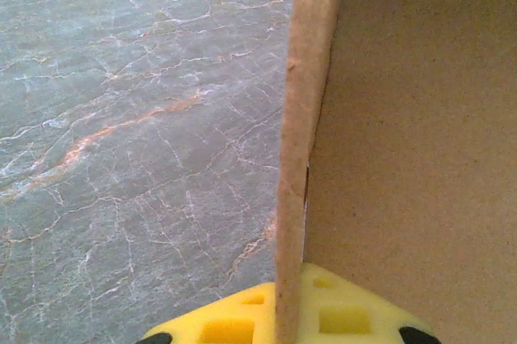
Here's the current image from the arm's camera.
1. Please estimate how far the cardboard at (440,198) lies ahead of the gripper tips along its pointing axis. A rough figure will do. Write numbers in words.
Twenty-six millimetres
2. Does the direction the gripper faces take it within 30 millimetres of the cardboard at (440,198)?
No
